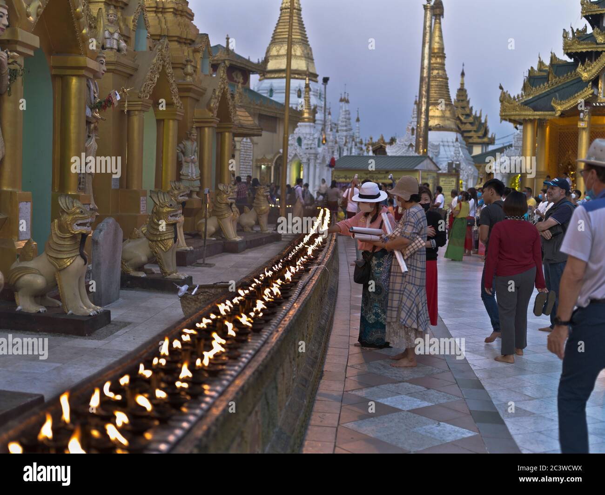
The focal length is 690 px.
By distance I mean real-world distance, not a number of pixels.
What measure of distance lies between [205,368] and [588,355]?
2.10 meters

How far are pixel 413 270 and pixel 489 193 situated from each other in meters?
2.12

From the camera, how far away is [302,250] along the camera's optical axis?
10297 mm

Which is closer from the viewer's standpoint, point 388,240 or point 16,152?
point 388,240

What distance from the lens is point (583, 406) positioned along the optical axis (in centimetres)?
388

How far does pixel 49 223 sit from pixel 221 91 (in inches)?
364

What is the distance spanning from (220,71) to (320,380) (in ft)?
46.1

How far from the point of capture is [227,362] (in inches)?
148

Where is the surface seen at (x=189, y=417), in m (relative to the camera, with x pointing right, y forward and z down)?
(-0.47, 2.87, 0.70)

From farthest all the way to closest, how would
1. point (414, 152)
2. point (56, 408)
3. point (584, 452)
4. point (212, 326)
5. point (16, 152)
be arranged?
point (414, 152) > point (16, 152) > point (212, 326) > point (584, 452) > point (56, 408)

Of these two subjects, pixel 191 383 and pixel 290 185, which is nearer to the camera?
pixel 191 383

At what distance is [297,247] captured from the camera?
10.6 m

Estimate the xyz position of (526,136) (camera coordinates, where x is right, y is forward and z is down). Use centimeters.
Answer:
(950, 2950, -471)

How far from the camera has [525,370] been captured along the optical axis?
6.89 metres

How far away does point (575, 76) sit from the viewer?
29438mm

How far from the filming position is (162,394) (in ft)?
10.9

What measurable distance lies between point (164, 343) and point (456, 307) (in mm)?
7163

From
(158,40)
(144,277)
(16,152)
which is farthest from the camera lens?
(158,40)

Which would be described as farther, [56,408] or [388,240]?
[388,240]

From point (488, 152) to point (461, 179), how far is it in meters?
8.21

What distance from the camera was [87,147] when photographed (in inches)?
429

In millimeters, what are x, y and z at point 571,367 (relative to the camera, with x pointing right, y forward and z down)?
(1505, 3887, 670)

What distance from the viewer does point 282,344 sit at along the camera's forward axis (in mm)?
4211
